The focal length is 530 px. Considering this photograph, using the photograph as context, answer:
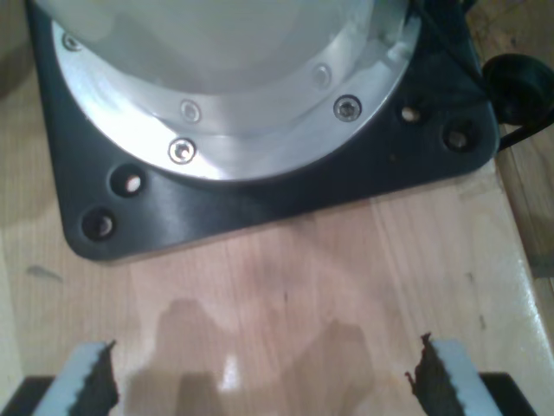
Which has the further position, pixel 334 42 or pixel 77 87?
pixel 77 87

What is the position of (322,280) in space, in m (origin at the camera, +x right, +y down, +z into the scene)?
(0.015, 0.022, 0.172)

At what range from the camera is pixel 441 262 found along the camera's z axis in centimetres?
17.0

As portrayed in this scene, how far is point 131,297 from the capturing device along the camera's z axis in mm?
178

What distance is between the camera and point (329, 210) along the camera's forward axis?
0.175m

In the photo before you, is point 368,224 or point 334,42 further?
point 368,224

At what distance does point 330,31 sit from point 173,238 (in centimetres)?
8.2

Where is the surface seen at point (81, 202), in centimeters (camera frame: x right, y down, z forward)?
(-6.6, -0.3, 17.9)

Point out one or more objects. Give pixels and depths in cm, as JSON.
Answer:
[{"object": "black arm base plate", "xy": [260, 209], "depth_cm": 17.4}]

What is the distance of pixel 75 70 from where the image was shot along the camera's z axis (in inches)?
6.83

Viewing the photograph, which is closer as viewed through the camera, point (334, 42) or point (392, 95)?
point (334, 42)

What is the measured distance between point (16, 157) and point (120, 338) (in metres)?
0.075

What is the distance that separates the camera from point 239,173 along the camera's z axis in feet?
0.539

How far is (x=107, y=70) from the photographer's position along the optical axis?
0.554 feet

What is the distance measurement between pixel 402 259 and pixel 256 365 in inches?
2.28

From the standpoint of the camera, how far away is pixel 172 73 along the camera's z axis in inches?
5.07

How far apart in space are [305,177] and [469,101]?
0.058 metres

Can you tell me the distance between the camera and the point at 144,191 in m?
0.178
